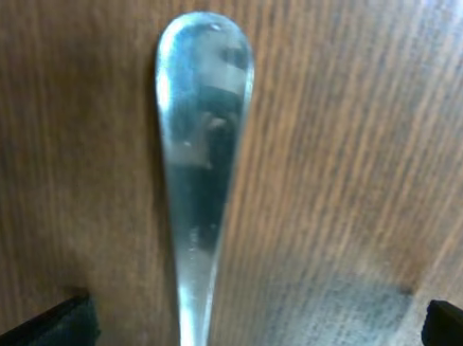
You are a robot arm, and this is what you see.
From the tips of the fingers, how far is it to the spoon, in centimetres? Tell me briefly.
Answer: 6.7 centimeters in a straight line.
